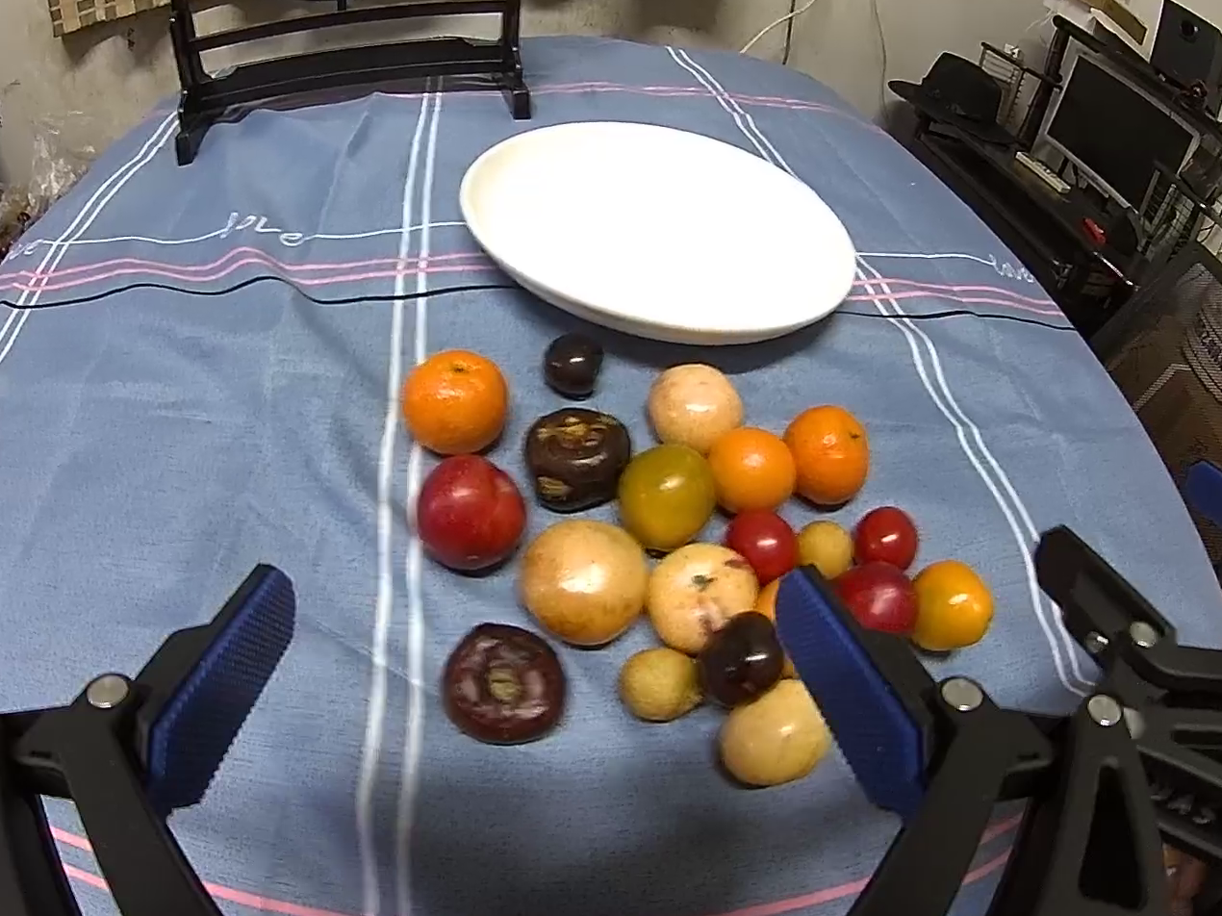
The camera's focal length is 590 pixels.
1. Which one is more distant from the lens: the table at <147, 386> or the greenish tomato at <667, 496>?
the table
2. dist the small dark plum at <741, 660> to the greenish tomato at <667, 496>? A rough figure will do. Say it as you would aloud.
seven centimetres
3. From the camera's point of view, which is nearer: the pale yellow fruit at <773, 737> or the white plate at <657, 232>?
the pale yellow fruit
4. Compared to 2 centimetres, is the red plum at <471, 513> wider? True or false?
true
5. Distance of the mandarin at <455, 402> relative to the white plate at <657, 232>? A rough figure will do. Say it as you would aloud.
twenty-two centimetres
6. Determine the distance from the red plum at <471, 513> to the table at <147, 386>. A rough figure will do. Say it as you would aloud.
twenty-one centimetres
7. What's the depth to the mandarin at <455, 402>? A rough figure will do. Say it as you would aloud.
twenty-four centimetres
